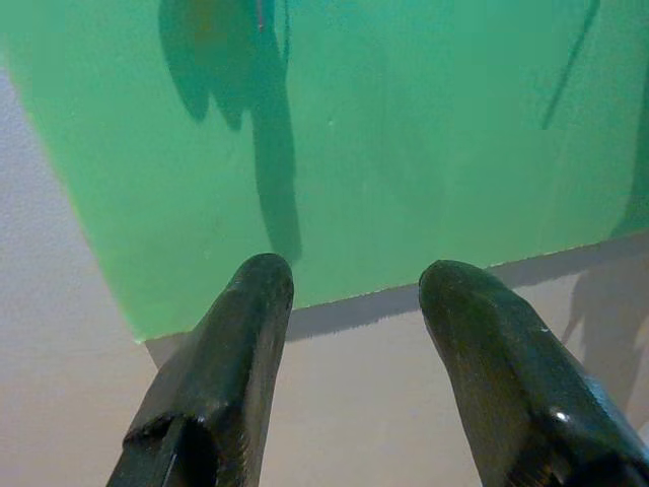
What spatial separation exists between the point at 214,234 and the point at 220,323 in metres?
0.18

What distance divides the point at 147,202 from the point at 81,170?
0.03 metres

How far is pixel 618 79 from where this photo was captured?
0.855 feet

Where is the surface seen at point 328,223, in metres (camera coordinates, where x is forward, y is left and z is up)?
(0.263, -0.001, 0.012)

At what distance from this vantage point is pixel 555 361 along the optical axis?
62 mm

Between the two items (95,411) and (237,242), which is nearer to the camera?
(237,242)

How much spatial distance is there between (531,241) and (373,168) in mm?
160

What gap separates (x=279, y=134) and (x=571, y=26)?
17.6cm

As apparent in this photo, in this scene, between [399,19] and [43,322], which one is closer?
[399,19]

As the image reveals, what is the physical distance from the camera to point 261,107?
8.34 inches

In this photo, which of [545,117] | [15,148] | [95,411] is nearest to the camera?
[15,148]

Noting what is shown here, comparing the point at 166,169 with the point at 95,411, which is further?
the point at 95,411

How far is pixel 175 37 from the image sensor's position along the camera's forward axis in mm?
185

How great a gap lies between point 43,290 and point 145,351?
0.08 m

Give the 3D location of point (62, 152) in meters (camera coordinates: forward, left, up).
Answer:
(0.202, 0.130, 0.044)

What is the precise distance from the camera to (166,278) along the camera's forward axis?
0.26 m

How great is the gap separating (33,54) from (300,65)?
0.12 meters

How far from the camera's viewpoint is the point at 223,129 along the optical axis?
0.21m

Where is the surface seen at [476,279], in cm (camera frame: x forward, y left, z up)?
(8.2, -3.0, -0.7)

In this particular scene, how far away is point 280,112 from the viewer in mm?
216

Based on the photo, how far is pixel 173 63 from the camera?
0.19m

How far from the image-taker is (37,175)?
0.21 meters

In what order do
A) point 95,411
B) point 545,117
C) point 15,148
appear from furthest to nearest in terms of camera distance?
1. point 95,411
2. point 545,117
3. point 15,148
